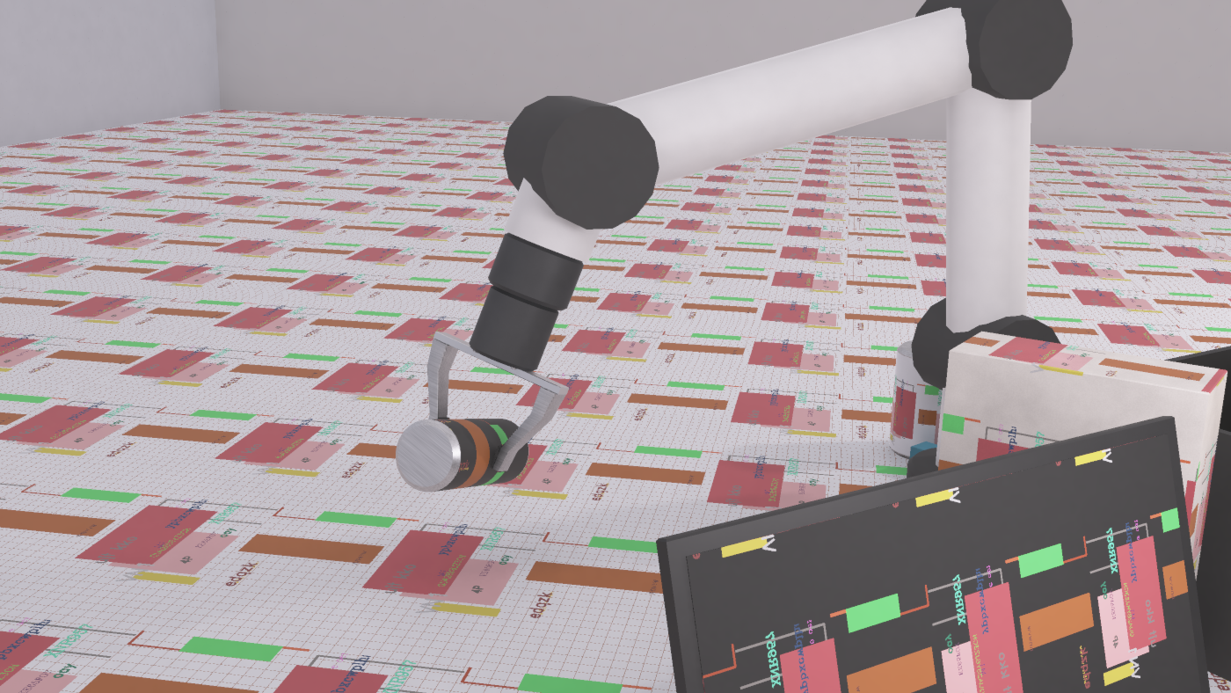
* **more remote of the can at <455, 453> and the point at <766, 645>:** the can at <455, 453>
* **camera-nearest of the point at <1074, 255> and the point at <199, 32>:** the point at <1074, 255>
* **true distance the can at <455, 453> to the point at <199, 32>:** 161.7 inches
